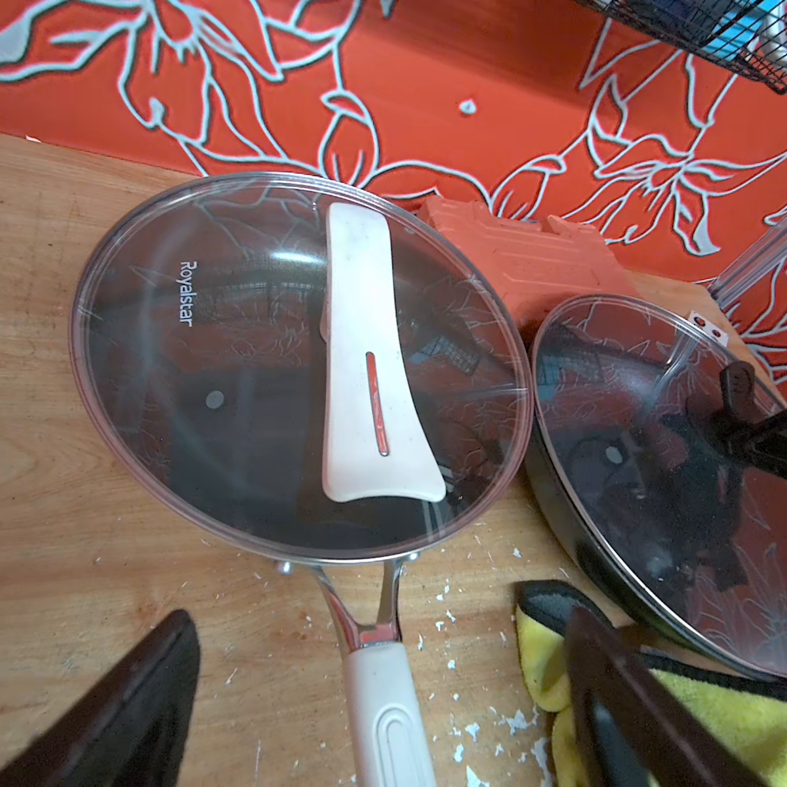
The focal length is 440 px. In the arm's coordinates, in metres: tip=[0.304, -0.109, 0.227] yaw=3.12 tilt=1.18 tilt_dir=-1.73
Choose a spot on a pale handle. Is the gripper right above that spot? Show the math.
Pale handle: pixel (385, 717)
Spot straight below the gripper: (262, 713)
Gap right in the picture ≈ 0.040 m
Gap up in the picture ≈ -0.007 m
Picture right, in the arm's axes = (cos(yaw), sin(yaw)) = (cos(3.12), sin(3.12)) = (-1.000, 0.022)
Picture up, in the arm's axes = (-sin(yaw), cos(yaw)) = (-0.022, -1.000)
Move = gap right × picture right + gap up × picture up = 0.040 × (-1.000, 0.022) + (-0.007) × (-0.022, -1.000) = (-0.040, 0.008) m
Goal = tip + move = (0.304, -0.109) + (-0.040, 0.008) = (0.264, -0.101) m
Length of the move = √((-0.040)² + 0.008²) = 0.041 m
Lined up (within 0.02 m)? 0.041 ≥ 0.02, so no
